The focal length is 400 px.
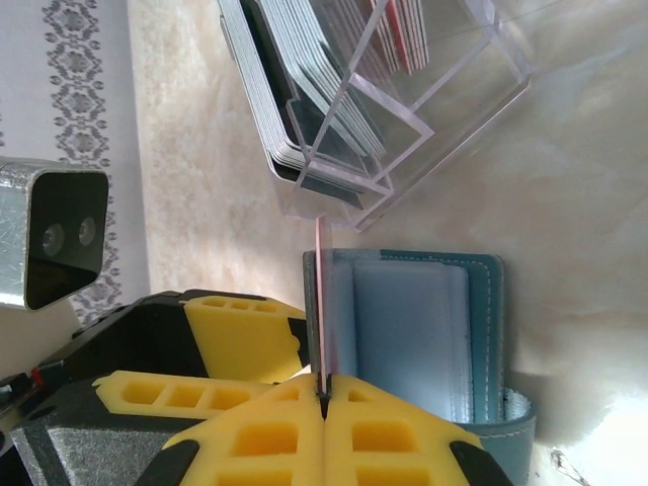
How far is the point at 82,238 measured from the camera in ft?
0.457

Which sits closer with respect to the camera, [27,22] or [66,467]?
[66,467]

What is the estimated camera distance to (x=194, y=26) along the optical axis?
0.341 m

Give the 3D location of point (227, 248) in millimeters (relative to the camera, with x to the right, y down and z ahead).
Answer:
(-79, 1, 325)

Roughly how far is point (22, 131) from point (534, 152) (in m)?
0.686

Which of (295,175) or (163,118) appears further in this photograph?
(163,118)

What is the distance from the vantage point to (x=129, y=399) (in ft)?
0.344

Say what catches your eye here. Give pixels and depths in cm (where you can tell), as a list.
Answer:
- beige marbled table [586, 201]: 10.3 cm
- small clear plastic box [456, 132]

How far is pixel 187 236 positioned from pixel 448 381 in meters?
0.349

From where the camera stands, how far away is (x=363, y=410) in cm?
7.3

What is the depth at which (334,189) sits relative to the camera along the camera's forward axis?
0.142 metres

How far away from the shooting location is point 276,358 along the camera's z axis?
0.173 metres

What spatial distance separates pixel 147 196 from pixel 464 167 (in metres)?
0.539

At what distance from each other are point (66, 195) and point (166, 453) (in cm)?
10.0

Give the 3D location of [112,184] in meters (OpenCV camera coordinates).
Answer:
(-0.338, -0.100, 0.633)

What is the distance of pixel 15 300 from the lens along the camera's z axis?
0.377 ft

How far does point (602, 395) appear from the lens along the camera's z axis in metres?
0.104

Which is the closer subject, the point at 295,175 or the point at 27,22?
the point at 295,175
